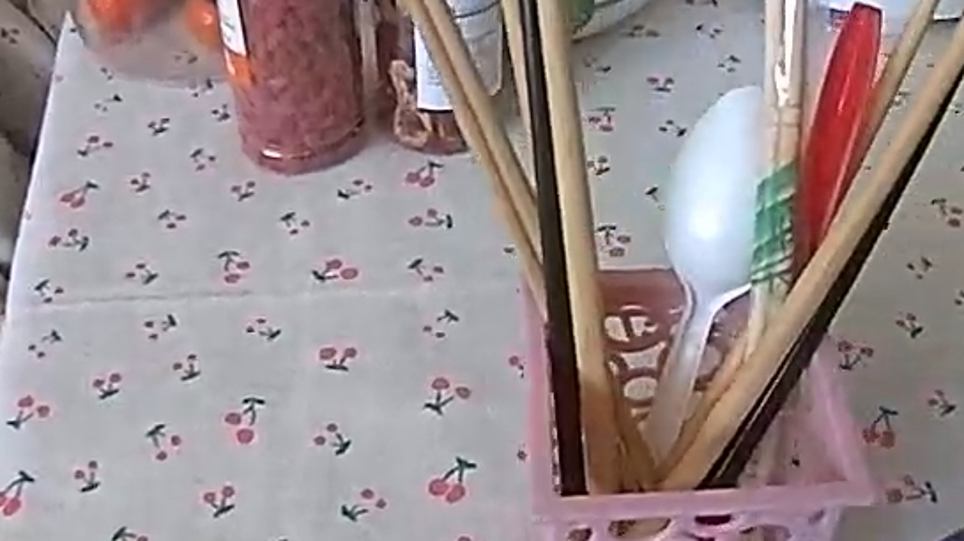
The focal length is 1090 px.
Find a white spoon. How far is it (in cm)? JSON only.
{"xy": [720, 161], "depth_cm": 26.0}
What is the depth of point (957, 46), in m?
0.227
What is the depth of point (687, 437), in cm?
28.2
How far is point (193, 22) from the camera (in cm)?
50.5
